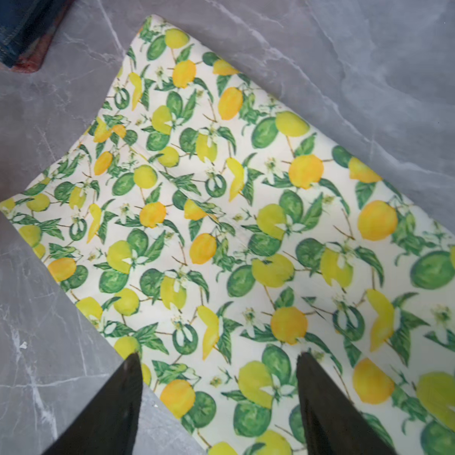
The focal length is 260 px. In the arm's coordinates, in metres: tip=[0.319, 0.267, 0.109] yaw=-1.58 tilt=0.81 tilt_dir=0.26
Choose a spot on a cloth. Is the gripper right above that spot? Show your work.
Cloth: at (231, 247)
Where the gripper would land: (251, 338)
Offset right in the picture ≈ -0.012 m
Offset up in the picture ≈ 0.060 m
Picture right, in the arm's axes = (cos(yaw), sin(yaw)) = (cos(-1.58), sin(-1.58)) = (-0.009, -1.000)
Picture up, in the arm's axes = (-sin(yaw), cos(yaw)) = (1.000, -0.009)
Move = offset right * picture right + offset up * picture up = -0.012 * (-0.009, -1.000) + 0.060 * (1.000, -0.009) = (0.060, 0.011) m
Goal = tip + move = (0.319, 0.267) + (0.060, 0.011) = (0.379, 0.278) m
Distance to move = sqrt(0.060^2 + 0.011^2) = 0.061 m
Lined up (within 0.02 m)? 0.061 >= 0.02, so no
